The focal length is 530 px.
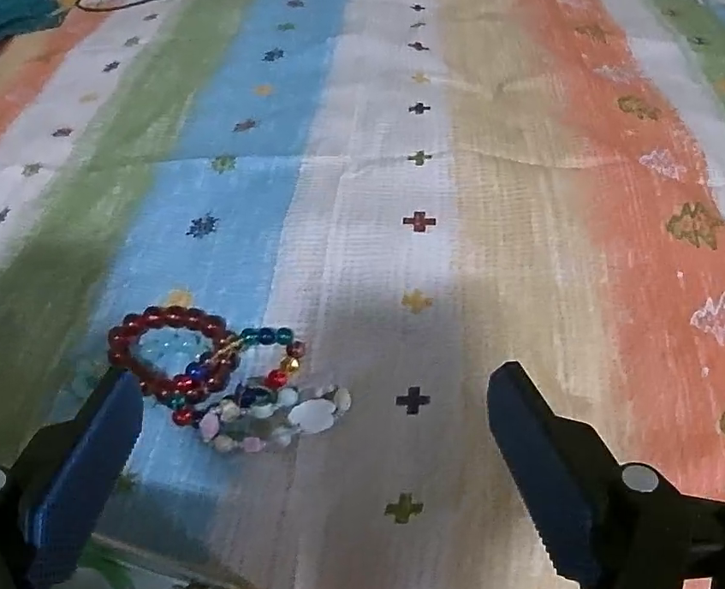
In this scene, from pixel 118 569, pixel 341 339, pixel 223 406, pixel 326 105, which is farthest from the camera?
pixel 326 105

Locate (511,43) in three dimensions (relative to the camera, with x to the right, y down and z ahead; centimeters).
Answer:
(14.9, -23.9, 45.4)

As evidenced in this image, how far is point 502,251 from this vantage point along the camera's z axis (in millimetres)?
303

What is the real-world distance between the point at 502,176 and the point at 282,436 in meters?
0.216

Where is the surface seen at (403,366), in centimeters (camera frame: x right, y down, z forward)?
(2.1, 3.7, 26.5)

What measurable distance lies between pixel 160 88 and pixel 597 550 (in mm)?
505

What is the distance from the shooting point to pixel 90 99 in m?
0.453

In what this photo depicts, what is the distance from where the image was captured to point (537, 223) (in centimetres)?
31.3

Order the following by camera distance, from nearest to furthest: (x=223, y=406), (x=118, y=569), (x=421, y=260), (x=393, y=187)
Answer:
(x=118, y=569) < (x=223, y=406) < (x=421, y=260) < (x=393, y=187)

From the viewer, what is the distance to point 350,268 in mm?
303

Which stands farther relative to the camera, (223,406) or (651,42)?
(651,42)

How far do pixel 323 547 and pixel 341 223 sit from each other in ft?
0.626

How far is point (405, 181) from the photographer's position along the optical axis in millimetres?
341

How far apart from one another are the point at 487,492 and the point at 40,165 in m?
0.429

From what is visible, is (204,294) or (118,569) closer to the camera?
(118,569)

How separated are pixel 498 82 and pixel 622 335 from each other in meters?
0.250

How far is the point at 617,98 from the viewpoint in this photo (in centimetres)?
38.9

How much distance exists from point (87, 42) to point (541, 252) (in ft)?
1.922

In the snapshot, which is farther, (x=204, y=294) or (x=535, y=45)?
(x=535, y=45)

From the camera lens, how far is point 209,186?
1.177 feet

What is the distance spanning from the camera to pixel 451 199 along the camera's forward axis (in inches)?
12.93

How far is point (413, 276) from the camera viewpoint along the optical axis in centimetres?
29.7

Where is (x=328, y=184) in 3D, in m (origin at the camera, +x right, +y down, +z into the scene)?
(-0.023, -0.074, 0.347)
